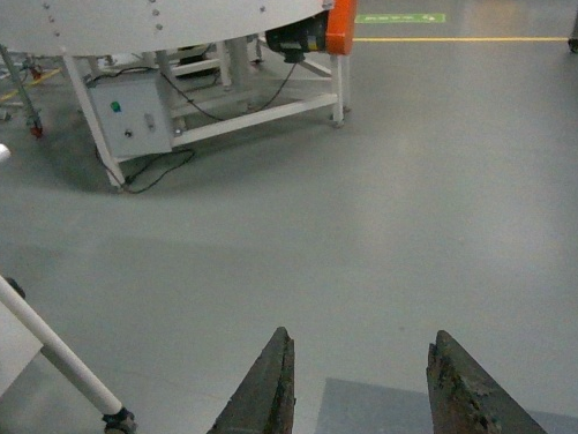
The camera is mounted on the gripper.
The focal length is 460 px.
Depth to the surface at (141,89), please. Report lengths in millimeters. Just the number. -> 1811
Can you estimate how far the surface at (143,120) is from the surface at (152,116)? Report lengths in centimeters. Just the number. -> 4.3
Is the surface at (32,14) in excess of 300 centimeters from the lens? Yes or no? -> no
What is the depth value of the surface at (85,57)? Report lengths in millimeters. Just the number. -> 1844
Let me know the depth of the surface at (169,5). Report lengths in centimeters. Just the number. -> 159.2
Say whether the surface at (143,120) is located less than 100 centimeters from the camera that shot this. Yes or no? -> no
